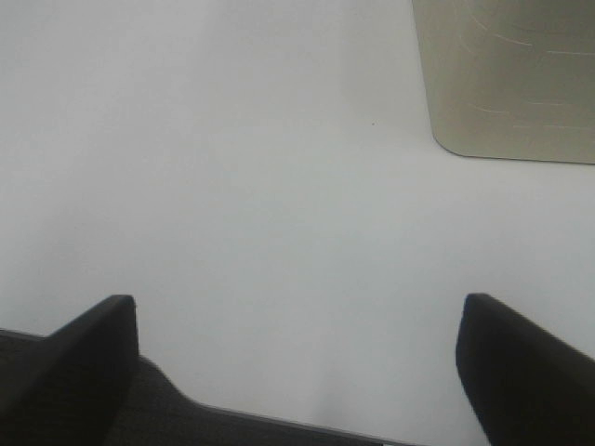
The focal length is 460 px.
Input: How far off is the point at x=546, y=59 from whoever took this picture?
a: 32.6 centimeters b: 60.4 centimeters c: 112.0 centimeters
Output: a
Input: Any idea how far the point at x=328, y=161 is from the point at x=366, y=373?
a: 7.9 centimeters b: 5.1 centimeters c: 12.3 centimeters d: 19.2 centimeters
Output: d
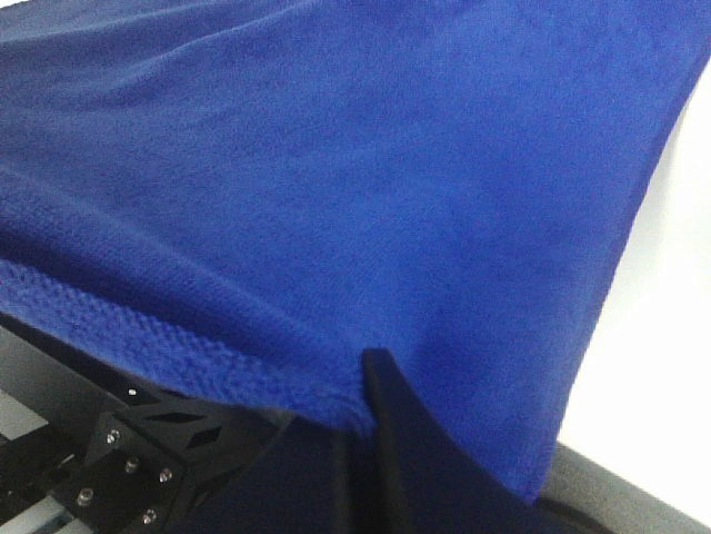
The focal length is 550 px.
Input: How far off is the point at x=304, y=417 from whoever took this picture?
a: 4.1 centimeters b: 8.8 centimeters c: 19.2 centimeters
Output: b
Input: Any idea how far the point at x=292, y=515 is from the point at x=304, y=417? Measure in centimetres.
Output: 2.6 centimeters
